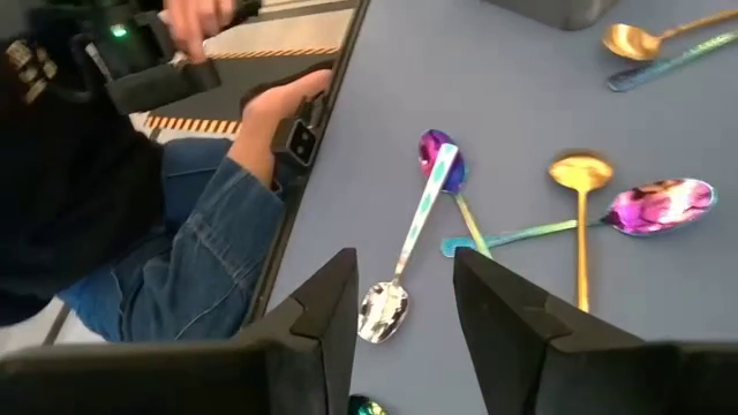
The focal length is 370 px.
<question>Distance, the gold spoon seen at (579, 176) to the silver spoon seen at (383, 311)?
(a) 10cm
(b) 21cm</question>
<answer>(b)</answer>
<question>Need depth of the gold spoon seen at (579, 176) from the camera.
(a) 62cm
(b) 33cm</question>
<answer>(b)</answer>
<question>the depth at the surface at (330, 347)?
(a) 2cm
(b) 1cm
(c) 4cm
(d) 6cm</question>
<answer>(d)</answer>
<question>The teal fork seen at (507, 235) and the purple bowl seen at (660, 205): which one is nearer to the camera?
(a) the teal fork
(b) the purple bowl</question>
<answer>(b)</answer>
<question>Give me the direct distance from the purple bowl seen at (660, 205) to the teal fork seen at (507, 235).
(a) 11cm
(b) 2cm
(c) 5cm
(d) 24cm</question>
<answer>(a)</answer>
